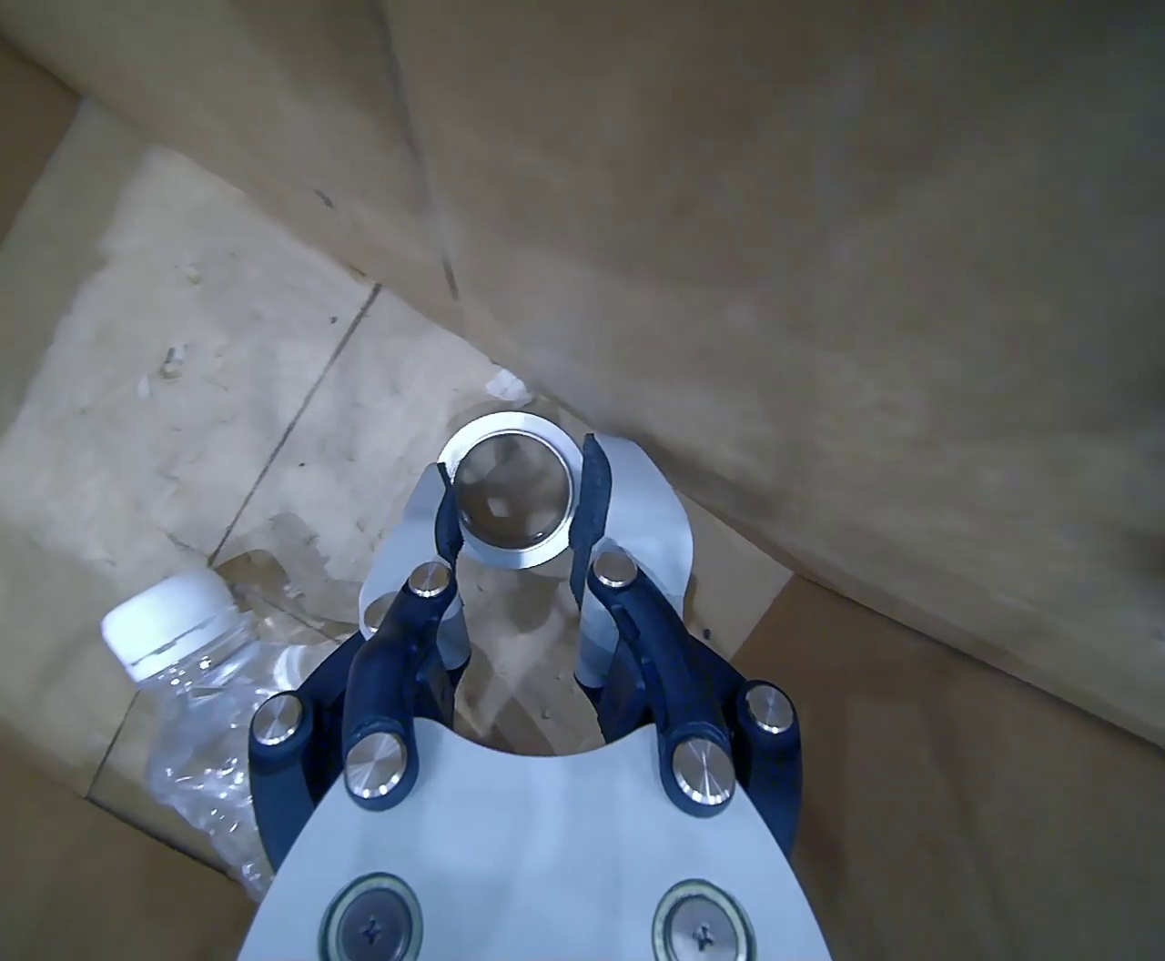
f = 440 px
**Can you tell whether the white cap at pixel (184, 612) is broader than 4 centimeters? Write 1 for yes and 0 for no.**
0

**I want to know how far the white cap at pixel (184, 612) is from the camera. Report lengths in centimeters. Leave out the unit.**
11.7

